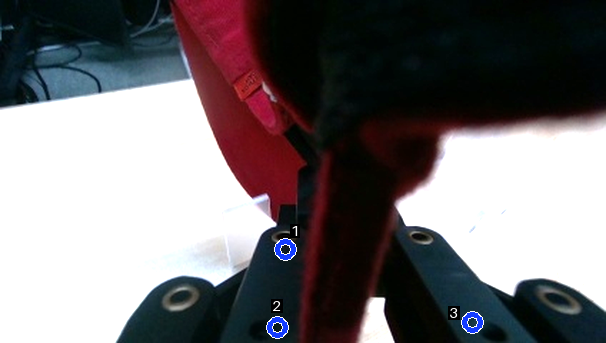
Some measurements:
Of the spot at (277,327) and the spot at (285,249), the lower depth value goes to the spot at (277,327).
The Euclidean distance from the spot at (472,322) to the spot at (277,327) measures 32 mm.
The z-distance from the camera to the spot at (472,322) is 51 mm.
